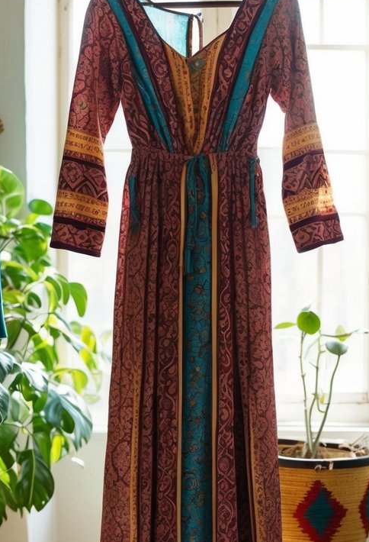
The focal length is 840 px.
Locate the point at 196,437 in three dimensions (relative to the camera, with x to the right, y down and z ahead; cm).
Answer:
(2, 33, 170)

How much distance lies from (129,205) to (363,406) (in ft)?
4.97

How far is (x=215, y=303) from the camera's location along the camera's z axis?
1.70 m

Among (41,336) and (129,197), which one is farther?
(41,336)

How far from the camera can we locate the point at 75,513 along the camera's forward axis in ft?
9.20

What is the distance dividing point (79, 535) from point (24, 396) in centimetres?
86

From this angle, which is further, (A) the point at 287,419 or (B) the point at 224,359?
(A) the point at 287,419

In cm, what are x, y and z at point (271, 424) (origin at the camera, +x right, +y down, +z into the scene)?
(17, 31, 171)

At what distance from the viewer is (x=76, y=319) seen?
2.94m

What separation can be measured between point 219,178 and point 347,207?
1.32m

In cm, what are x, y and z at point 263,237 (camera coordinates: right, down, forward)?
(16, -7, 173)

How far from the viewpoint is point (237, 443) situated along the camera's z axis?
172 cm

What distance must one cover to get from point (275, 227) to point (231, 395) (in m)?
1.34

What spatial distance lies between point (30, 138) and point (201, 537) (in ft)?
4.70

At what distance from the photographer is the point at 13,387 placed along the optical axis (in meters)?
2.17

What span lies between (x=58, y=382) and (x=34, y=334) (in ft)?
1.16

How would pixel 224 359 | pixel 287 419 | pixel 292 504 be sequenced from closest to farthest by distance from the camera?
pixel 224 359
pixel 292 504
pixel 287 419

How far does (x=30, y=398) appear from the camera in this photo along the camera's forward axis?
84.5 inches

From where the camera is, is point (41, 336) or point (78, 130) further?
point (41, 336)

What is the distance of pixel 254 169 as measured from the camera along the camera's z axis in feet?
5.69

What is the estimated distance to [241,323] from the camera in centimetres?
170

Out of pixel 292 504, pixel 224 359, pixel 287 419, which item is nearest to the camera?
pixel 224 359

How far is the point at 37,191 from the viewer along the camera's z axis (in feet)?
8.88
